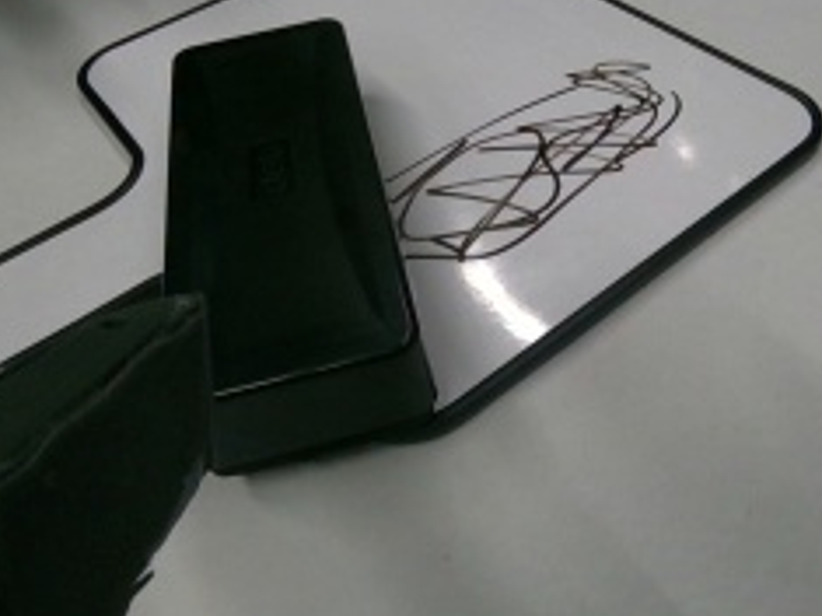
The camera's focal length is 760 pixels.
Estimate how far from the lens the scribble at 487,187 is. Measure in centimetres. about 21 centimetres
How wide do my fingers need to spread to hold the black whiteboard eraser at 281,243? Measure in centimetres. about 5 centimetres
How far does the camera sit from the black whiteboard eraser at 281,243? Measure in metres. about 0.16 metres
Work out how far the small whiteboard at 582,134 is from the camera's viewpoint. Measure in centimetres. about 22 centimetres
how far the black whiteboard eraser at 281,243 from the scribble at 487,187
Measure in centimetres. about 7 centimetres
